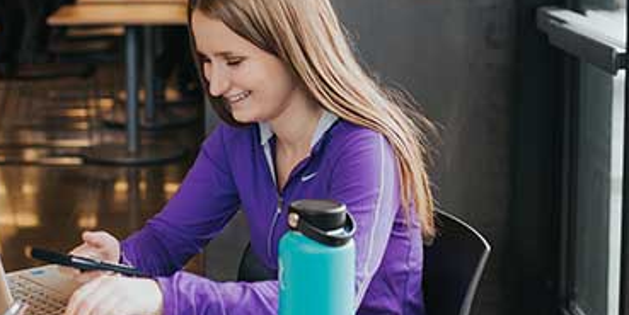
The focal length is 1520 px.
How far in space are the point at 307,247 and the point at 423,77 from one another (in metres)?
2.34

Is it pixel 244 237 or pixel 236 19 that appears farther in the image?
pixel 244 237

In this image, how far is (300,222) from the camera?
1903 millimetres

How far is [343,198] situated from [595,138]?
1.70 meters

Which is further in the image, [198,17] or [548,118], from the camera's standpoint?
[548,118]

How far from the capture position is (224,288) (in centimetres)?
212

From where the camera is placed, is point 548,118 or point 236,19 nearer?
point 236,19

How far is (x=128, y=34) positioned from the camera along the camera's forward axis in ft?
26.3

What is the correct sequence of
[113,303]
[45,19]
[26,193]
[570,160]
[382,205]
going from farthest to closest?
[45,19]
[26,193]
[570,160]
[382,205]
[113,303]

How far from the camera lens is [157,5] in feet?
27.5

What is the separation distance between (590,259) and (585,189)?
19 cm

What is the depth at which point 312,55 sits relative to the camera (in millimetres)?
2414

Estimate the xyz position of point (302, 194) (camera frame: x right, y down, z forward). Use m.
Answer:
(-0.02, 0.06, 2.48)

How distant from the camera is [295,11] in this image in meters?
2.39

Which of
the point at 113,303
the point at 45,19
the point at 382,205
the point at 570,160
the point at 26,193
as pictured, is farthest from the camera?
the point at 45,19

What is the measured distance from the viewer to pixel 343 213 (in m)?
1.90

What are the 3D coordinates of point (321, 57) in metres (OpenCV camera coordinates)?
(0.01, -0.16, 2.42)

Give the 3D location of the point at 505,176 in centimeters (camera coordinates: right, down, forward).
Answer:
(53, 5, 423)

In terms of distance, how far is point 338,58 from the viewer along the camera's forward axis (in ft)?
8.05

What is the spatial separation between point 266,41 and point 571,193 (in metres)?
1.89

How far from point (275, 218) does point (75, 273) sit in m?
0.35

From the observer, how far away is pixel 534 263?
4224 mm

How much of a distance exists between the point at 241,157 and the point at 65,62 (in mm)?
7480
